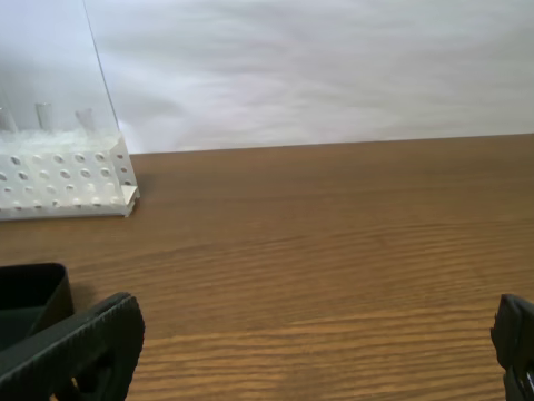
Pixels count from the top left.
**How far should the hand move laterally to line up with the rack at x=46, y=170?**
325 mm to the left

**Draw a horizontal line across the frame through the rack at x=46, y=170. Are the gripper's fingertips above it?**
no

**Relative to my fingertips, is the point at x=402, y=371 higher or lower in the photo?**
lower

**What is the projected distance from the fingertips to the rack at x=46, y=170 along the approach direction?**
~272 mm

